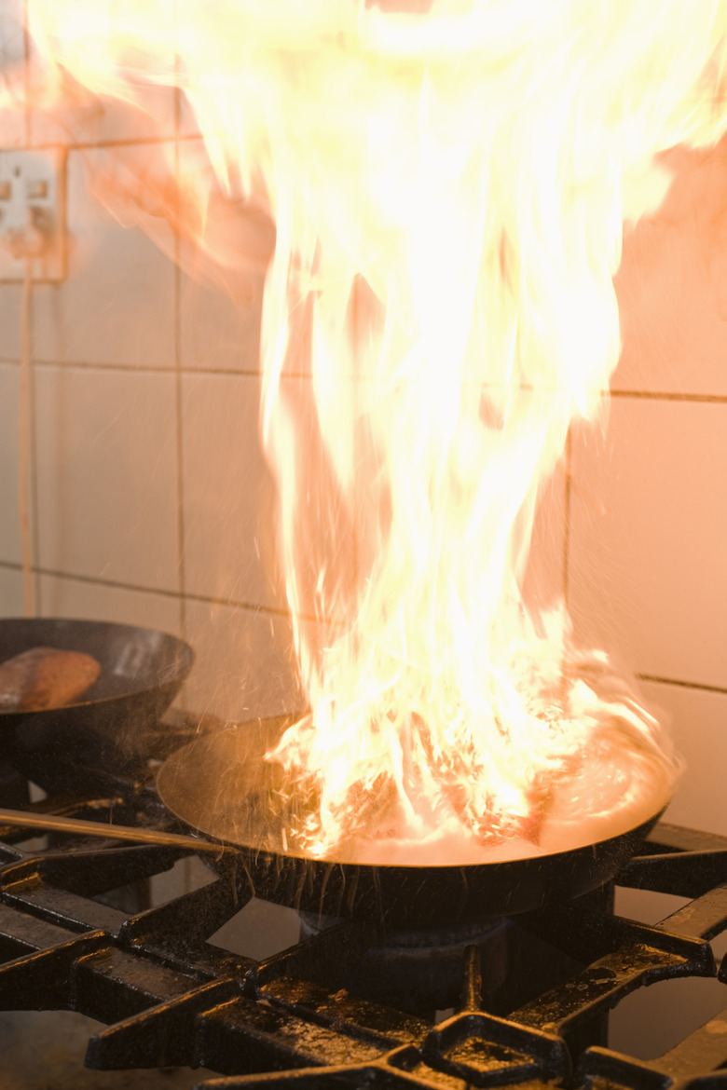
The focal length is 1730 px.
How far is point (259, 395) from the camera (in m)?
1.26
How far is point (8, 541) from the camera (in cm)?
151.0
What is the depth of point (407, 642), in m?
1.03
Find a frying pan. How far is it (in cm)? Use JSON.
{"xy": [358, 892], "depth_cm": 80.6}
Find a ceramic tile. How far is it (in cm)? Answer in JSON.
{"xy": [227, 492], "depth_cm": 129.8}
